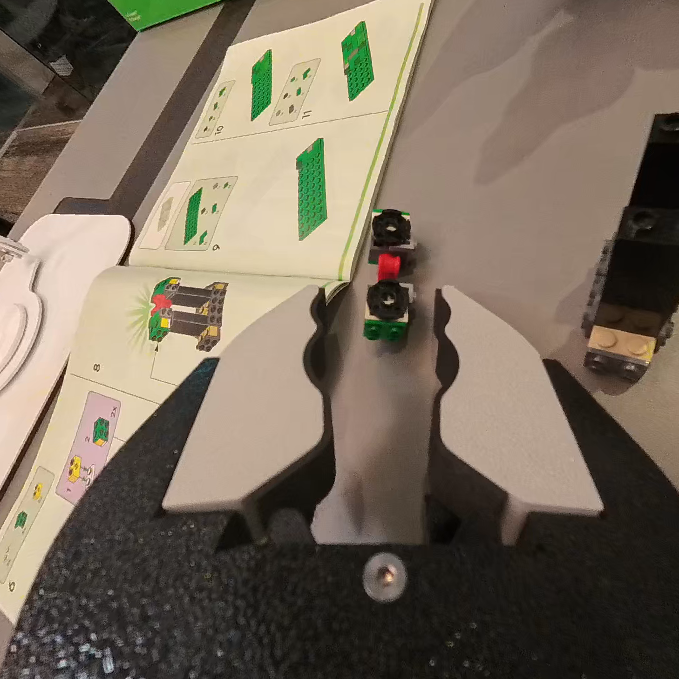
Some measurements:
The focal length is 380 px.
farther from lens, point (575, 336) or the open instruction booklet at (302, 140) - The open instruction booklet at (302, 140).
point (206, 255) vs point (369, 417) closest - Point (369, 417).
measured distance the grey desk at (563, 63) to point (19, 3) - 317.1 cm.
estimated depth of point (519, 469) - 6.6 cm.
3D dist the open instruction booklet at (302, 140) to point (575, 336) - 18.8 cm.
